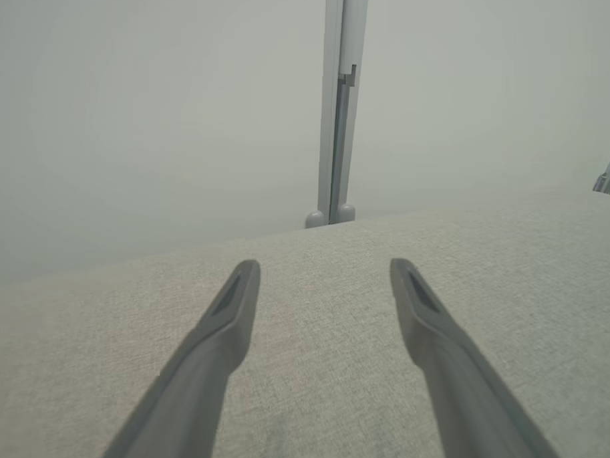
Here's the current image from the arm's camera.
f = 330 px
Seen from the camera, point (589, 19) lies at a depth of 67.8 centimetres.
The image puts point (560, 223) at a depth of 36.4 centimetres.
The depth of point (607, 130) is 87.0 centimetres.
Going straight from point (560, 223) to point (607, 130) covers 81.8 centimetres.
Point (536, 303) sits 23.0 centimetres from the camera.
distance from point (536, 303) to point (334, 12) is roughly 50.5 centimetres
